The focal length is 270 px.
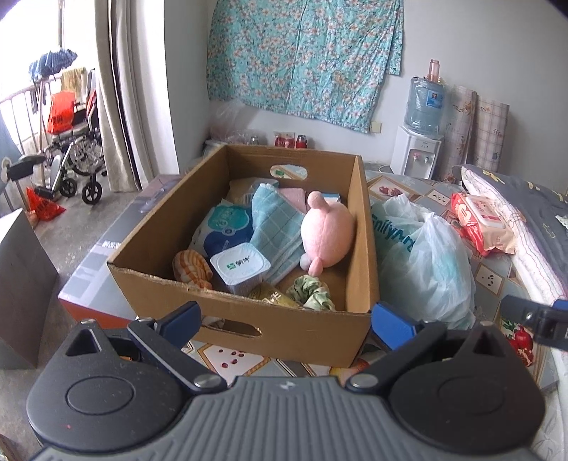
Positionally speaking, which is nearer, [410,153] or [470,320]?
[470,320]

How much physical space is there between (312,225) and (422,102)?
1610mm

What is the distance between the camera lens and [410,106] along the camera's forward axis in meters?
1.50

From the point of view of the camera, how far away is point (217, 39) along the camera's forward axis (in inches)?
57.34

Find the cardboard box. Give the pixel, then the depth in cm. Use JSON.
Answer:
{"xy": [270, 328], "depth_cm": 25.2}

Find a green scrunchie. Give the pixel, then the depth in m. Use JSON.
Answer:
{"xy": [311, 293], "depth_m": 0.350}

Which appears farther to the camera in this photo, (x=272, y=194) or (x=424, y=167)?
(x=424, y=167)

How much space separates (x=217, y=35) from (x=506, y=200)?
1.98 m

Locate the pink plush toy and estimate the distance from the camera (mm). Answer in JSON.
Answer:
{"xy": [328, 236], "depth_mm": 352}

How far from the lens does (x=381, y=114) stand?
1.71m

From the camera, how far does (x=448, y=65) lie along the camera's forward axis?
4.376 ft

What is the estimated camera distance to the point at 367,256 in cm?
27.2

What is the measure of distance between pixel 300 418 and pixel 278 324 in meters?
0.20

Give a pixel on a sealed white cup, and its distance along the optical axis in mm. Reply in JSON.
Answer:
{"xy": [240, 266], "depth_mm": 332}

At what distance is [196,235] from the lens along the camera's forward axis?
0.40m

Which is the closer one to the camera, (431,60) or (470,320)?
(470,320)

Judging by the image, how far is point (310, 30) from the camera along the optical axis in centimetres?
137.8

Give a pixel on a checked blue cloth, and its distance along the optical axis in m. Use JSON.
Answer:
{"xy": [275, 227], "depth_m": 0.417}

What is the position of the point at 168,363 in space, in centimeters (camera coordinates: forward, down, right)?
(6.6, 3.5, -3.4)

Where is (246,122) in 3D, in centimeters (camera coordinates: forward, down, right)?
(188.0, -91.9, -31.2)

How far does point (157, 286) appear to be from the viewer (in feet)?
0.81

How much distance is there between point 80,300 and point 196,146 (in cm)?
156.1
